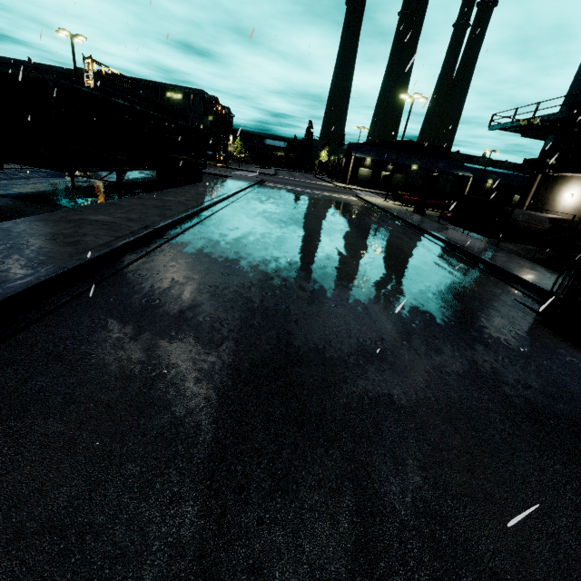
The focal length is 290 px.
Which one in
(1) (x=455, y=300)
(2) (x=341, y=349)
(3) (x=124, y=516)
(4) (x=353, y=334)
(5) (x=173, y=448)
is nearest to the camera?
(3) (x=124, y=516)

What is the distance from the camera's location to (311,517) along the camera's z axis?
7.48 feet

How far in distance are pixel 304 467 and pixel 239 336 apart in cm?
217

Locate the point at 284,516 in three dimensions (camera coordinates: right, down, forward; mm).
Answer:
(-46, 1759, 2256)

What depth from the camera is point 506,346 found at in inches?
216

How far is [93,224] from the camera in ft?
24.6

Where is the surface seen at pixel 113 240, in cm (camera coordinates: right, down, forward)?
(-401, -114, 660)

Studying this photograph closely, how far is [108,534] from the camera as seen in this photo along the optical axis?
78.4 inches

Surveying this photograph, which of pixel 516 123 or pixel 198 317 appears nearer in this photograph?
pixel 198 317

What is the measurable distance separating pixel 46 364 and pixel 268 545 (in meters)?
3.04

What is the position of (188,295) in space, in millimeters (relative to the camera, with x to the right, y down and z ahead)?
(-1879, 92, 5344)

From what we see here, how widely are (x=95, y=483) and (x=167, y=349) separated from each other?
5.73ft

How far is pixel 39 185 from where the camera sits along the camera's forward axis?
13172mm

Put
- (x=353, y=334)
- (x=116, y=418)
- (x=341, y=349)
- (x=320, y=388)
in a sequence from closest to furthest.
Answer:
(x=116, y=418) → (x=320, y=388) → (x=341, y=349) → (x=353, y=334)

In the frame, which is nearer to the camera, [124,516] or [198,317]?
[124,516]

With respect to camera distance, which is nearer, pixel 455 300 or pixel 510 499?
pixel 510 499

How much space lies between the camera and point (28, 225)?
21.9 ft

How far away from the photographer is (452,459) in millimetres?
2979

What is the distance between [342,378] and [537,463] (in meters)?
2.20

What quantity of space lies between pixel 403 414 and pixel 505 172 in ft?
282

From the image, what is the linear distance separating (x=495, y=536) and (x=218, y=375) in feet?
9.78

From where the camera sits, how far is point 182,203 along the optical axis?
12109 millimetres

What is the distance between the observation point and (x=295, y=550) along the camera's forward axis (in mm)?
2070
